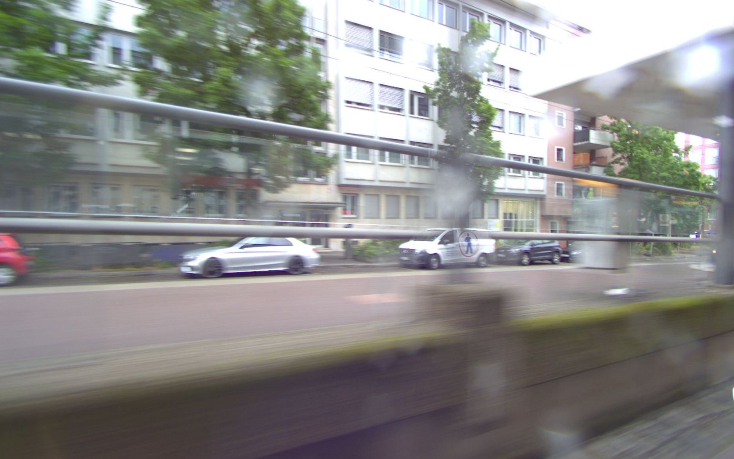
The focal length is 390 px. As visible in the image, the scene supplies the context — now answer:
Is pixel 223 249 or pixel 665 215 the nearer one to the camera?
pixel 223 249

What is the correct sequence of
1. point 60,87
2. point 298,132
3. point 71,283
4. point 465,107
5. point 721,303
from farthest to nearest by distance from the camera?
point 721,303, point 71,283, point 465,107, point 298,132, point 60,87

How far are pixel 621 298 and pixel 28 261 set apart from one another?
14.7m

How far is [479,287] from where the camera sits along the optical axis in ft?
10.6

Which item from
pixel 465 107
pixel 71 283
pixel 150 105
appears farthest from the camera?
pixel 71 283

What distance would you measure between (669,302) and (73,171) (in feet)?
12.4

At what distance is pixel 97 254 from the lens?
13230 millimetres

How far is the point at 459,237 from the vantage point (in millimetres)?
2123

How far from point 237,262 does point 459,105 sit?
11.9m

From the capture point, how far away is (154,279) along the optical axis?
10.9ft

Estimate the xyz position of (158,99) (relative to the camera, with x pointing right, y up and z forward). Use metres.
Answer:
(-0.72, 0.43, 1.37)

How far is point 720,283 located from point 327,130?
14.2 ft

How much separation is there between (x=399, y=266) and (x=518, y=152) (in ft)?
100.0

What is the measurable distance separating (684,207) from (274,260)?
46.6 metres

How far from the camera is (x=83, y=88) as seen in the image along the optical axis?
1.33 m

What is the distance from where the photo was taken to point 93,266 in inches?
517

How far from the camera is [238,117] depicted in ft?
4.88

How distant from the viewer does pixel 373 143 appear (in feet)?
6.19

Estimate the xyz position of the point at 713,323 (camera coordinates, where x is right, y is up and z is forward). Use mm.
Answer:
(3024, -787, 3326)

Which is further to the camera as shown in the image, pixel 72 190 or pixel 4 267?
pixel 4 267

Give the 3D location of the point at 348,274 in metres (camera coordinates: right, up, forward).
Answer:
(-0.18, -0.44, 3.91)

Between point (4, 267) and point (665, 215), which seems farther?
point (665, 215)

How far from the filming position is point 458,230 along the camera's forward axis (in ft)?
6.98
